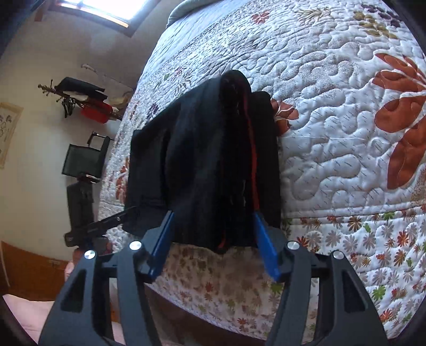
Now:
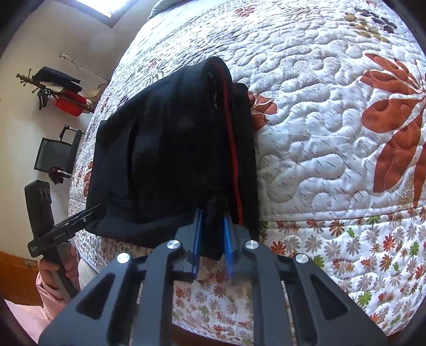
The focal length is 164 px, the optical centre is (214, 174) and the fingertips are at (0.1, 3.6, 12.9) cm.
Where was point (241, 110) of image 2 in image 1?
[263, 118]
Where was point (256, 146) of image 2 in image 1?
[280, 149]
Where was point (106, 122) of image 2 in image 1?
[140, 132]
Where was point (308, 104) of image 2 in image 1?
[326, 109]
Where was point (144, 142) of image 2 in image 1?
[175, 150]
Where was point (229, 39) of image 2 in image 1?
[250, 47]
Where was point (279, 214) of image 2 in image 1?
[303, 211]
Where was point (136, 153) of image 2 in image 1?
[168, 160]
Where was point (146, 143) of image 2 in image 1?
[177, 150]
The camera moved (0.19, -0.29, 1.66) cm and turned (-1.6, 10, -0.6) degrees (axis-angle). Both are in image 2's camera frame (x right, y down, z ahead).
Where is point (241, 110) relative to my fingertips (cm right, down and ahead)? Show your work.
Same point in image 1: (263, 118)
Lens distortion: small
Without the rotation = (263, 118) rotated by (1.6, -10, 0.6) degrees = (234, 115)
Shift in x = 234 − 241 = -7 px, too small to triangulate
Depth ≈ 13.0 cm
Right of the camera ≈ 2.3 cm
Down from the camera ≈ -5.4 cm
Offset = (right, down, depth) − fingertips = (2.3, -5.4, 13.0) − (0.1, 3.6, 12.9) = (2.2, -9.0, 0.1) cm
If I closed now, would that point be between the fingertips? no
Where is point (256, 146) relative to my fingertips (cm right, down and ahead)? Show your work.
Same point in image 1: (280, 149)
Lens distortion: small
Without the rotation = (280, 149) rotated by (1.6, -10, 0.6) degrees = (249, 146)
Shift in x = 249 − 256 = -7 px, too small to triangulate
Depth ≈ 13.6 cm
Right of the camera = (x − centre x) × depth / focal length = (256 − 214) × 13.6 / 164 = 3.5 cm
Down from the camera = (y − centre y) × depth / focal length = (146 − 174) × 13.6 / 164 = -2.3 cm
Offset = (right, down, depth) − fingertips = (3.5, -2.3, 13.6) − (0.1, 3.6, 12.9) = (3.4, -5.9, 0.7) cm
If I closed now, would that point be between the fingertips? no
